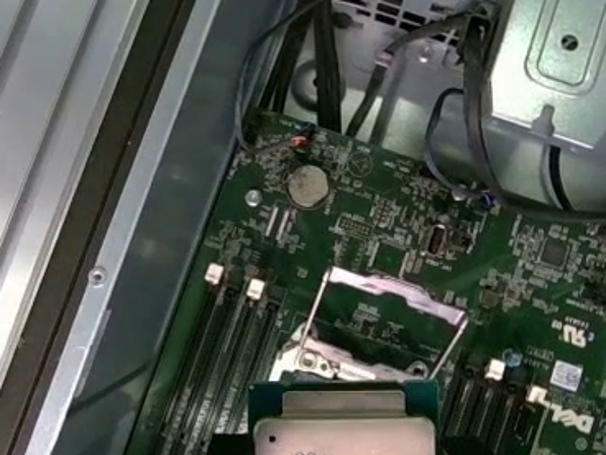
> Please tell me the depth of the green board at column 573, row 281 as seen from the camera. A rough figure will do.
12 inches
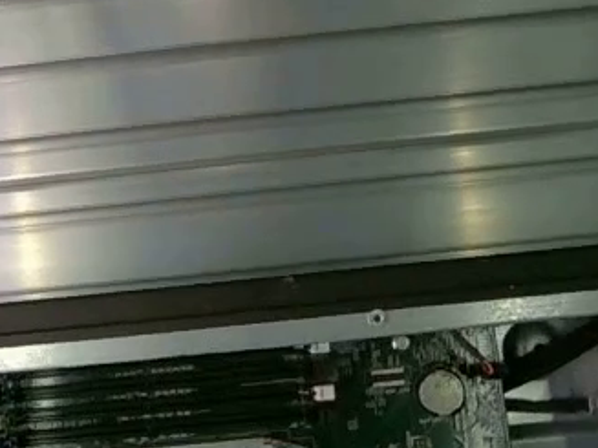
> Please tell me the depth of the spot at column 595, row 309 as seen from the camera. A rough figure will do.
8 inches
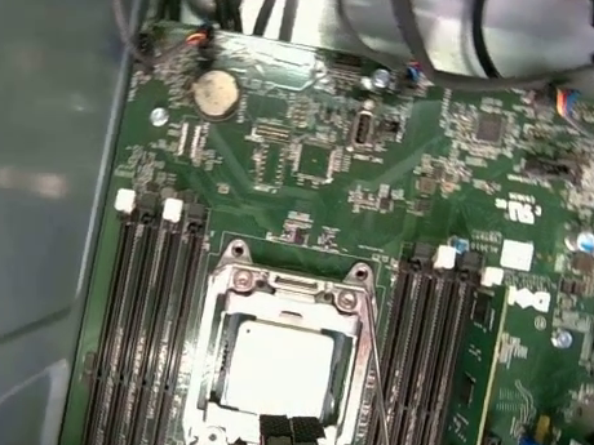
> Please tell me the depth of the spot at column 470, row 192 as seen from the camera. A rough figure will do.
9 inches
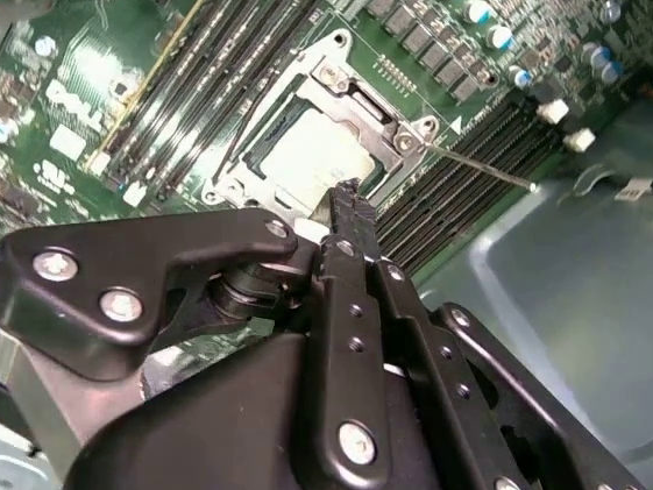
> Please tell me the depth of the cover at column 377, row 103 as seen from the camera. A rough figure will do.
8 inches
